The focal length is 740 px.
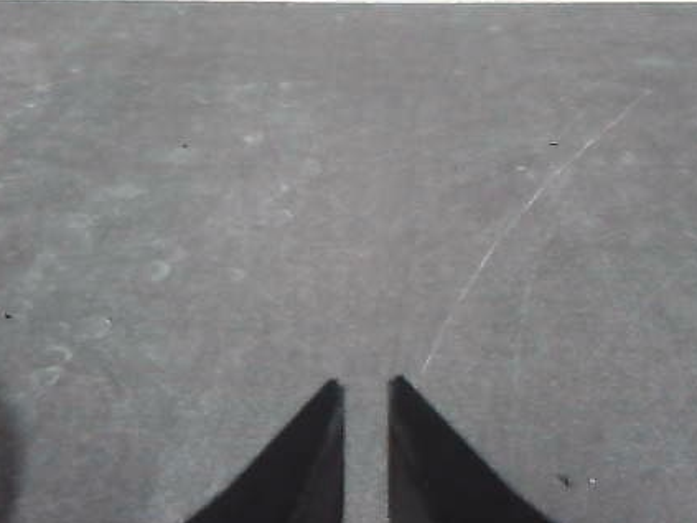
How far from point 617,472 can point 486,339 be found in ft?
0.249

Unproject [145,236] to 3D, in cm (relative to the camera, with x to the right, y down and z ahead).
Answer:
(-10.2, -1.3, 37.5)

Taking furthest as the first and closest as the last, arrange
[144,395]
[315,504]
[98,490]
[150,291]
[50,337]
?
[150,291] > [50,337] > [144,395] > [98,490] > [315,504]

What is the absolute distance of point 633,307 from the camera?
0.333m

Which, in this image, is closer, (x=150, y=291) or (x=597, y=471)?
(x=597, y=471)

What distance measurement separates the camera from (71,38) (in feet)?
1.964

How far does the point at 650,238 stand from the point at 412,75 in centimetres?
23.9

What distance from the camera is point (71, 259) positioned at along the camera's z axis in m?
0.358

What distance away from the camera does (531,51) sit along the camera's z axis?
59.0cm

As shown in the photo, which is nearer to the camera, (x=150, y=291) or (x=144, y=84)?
(x=150, y=291)

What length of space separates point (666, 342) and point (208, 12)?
1.644 ft

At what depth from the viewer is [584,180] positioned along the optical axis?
42.4cm

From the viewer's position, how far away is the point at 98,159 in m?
0.438

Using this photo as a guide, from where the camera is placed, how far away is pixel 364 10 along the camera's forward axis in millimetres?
667

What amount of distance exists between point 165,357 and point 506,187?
214 mm

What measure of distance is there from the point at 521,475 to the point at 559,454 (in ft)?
0.059

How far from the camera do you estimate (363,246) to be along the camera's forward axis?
14.51 inches

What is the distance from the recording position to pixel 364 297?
1.106 feet

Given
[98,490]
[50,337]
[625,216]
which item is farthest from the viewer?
[625,216]

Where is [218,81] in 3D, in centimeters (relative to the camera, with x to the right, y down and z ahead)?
(-9.4, -13.0, 53.3)

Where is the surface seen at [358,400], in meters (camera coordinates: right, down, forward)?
(0.004, 0.053, 0.287)

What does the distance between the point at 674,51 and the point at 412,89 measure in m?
0.230

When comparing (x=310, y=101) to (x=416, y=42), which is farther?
(x=416, y=42)
